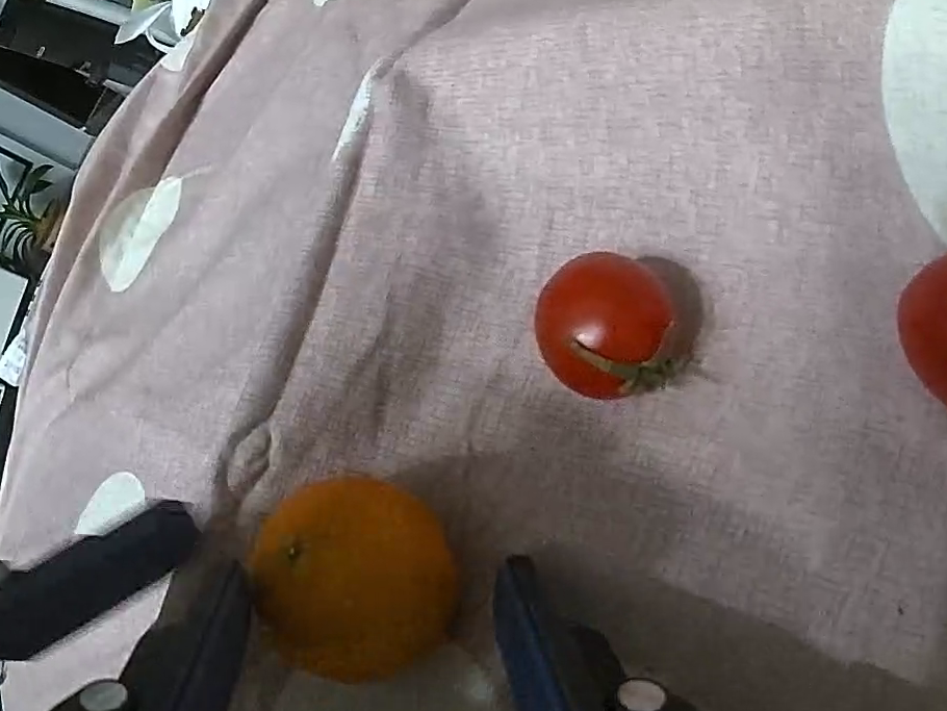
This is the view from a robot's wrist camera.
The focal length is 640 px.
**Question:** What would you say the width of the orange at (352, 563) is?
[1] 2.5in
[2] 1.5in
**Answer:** 2

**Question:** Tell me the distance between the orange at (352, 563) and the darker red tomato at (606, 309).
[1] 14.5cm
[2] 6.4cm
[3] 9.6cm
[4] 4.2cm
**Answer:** 2

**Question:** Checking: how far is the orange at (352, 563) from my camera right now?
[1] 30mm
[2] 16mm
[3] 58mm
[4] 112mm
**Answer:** 4

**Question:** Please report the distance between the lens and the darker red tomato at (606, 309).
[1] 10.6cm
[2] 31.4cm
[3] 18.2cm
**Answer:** 1

